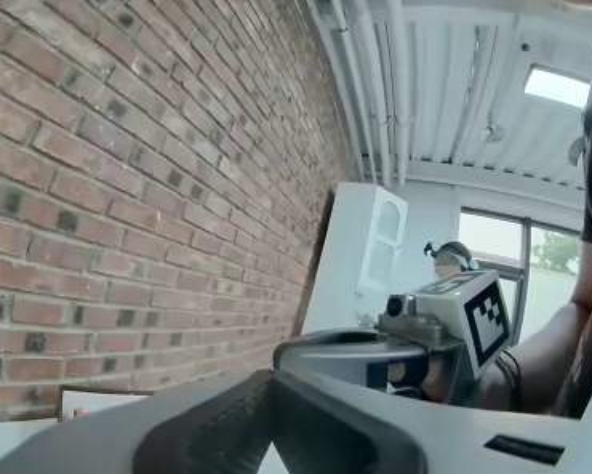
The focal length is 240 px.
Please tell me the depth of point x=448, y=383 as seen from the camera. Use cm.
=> 14.5
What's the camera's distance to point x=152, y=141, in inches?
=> 18.4
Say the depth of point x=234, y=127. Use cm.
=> 70.8
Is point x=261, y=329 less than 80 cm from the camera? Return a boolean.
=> false
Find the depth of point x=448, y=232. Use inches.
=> 96.9
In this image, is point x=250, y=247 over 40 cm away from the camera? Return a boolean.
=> true
